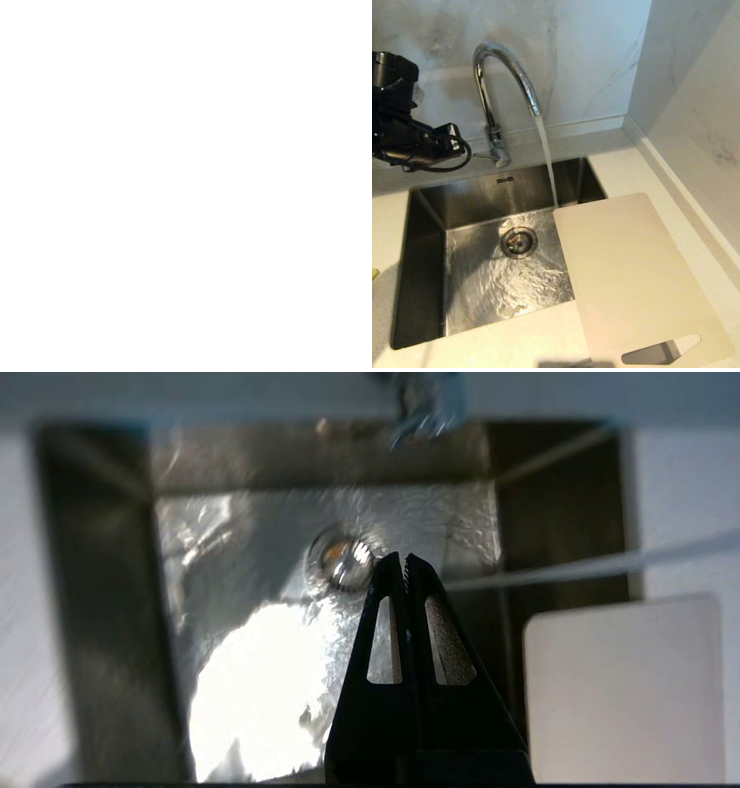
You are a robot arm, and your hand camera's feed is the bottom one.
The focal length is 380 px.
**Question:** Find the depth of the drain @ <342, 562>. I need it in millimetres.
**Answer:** approx. 536 millimetres

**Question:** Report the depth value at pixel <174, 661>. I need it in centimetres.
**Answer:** approx. 46.1 centimetres

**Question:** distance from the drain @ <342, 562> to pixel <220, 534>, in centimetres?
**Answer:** approx. 16.7 centimetres

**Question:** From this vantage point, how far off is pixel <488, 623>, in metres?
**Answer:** approx. 0.563 metres

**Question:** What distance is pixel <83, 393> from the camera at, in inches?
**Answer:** approx. 10.7 inches

